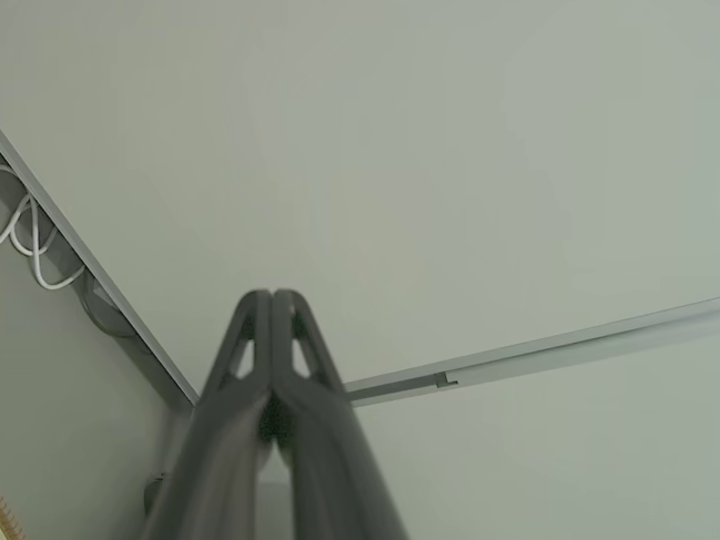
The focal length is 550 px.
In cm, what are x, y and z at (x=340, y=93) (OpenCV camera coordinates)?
(-2.3, -19.9, 61.4)

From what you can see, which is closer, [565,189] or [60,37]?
[60,37]

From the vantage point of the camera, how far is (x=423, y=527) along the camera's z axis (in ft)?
3.93

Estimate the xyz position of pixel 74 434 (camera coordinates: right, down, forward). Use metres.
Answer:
(-0.393, 0.229, 0.702)

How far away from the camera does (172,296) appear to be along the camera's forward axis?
0.78 meters

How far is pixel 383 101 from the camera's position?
62.3 cm

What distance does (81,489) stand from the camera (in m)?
0.69

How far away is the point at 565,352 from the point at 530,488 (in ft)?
1.23

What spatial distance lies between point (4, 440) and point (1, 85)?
419 millimetres

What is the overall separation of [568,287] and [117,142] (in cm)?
63.7

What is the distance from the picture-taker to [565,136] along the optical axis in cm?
66.4

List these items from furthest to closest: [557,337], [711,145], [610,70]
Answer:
1. [557,337]
2. [711,145]
3. [610,70]

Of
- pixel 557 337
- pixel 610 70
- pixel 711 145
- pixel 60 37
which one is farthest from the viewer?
pixel 557 337

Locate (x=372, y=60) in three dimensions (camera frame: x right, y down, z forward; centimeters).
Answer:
(1.3, -22.8, 59.5)

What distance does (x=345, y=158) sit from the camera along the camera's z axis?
662 mm

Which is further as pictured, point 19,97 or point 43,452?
point 43,452

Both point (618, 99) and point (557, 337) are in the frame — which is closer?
point (618, 99)

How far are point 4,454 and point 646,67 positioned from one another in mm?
845

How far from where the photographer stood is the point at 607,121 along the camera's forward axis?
0.66 m

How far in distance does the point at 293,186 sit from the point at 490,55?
10.53 inches

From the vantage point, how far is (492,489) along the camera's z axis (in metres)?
1.11

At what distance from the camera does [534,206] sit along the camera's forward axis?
0.72m

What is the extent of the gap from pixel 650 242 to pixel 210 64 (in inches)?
23.81
